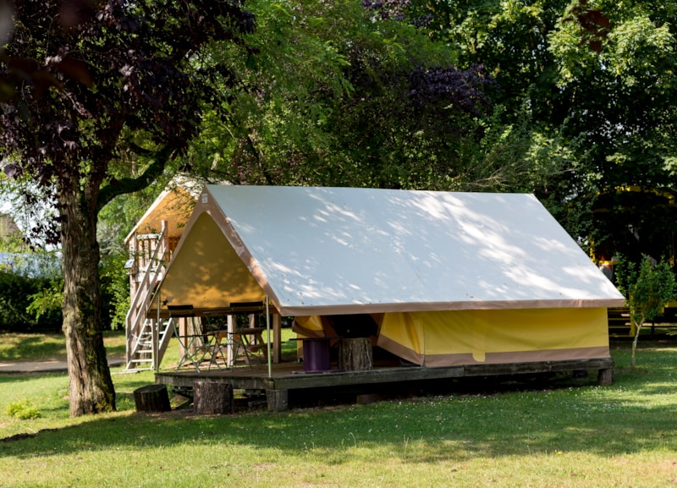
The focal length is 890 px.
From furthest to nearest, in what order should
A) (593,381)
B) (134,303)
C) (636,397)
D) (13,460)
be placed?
(134,303)
(593,381)
(636,397)
(13,460)

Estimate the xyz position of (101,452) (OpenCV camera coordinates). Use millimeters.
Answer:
(-2345, 2065, 8820)

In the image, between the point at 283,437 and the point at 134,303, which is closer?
the point at 283,437

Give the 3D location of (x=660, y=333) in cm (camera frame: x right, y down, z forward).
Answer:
(998, 278, 2767)

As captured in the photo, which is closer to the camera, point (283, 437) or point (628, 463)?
point (628, 463)

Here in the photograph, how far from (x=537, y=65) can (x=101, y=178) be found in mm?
15422

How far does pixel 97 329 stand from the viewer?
12.5 meters

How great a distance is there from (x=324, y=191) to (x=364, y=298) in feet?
8.61

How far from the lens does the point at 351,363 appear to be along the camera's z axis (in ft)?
40.1

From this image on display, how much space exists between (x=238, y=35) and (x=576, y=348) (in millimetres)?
6807

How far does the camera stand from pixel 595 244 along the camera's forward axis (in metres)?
22.8

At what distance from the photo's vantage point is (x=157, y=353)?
1534 centimetres

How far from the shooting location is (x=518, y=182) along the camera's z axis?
65.2ft

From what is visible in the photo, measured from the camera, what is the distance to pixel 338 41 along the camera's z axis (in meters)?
18.2

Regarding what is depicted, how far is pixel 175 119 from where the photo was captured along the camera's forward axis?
10273 mm

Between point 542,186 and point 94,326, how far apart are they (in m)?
12.2

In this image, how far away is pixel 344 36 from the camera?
719 inches

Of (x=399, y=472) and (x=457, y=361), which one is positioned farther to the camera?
(x=457, y=361)

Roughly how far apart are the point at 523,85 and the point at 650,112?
3387 mm

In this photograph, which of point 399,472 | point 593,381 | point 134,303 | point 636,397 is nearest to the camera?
point 399,472

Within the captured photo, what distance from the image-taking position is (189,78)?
10.5 metres

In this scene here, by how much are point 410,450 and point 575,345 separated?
6089 mm

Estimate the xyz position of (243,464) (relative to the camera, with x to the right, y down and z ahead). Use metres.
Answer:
(-0.83, 1.92, 7.77)
